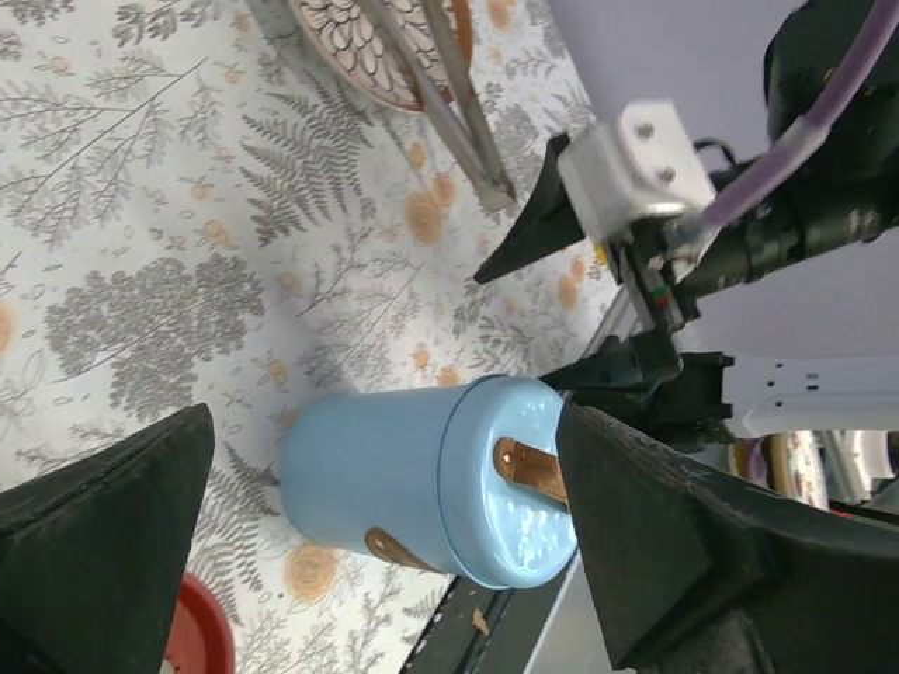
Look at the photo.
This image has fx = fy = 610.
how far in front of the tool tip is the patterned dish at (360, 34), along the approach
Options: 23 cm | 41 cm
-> 41 cm
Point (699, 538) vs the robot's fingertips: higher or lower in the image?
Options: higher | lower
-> lower
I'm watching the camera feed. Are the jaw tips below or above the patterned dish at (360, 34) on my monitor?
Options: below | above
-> below
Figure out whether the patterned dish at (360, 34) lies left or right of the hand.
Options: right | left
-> left
